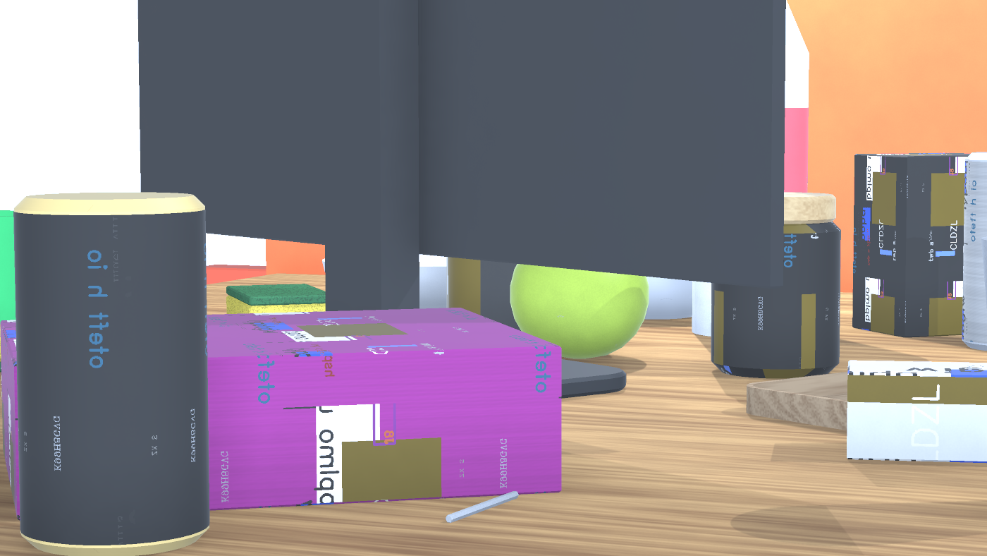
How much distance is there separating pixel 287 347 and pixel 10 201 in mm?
4423

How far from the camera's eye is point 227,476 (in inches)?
31.33

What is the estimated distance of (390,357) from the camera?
809 mm

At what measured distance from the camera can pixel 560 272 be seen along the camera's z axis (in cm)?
122.7

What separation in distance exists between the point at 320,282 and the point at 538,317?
23.25 inches

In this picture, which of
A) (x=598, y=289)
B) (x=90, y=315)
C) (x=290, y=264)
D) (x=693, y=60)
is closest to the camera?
(x=90, y=315)

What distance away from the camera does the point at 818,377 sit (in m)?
1.078

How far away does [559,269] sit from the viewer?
1.228m

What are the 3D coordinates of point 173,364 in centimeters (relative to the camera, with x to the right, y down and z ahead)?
(-11.0, 3.0, 71.6)

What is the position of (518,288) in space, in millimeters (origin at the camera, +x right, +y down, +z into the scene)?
(15, 6, 1245)

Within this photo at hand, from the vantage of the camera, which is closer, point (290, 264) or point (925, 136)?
point (925, 136)

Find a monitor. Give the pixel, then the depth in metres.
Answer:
[476,136], 1.088 metres

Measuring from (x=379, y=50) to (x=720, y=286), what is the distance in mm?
238

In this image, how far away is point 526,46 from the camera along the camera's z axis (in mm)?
1051

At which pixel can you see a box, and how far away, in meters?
[909,243], 1.366 meters

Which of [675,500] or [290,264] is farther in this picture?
[290,264]

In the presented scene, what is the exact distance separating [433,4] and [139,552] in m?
0.471

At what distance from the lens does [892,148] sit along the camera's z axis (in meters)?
1.673

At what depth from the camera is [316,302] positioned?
4.651 feet
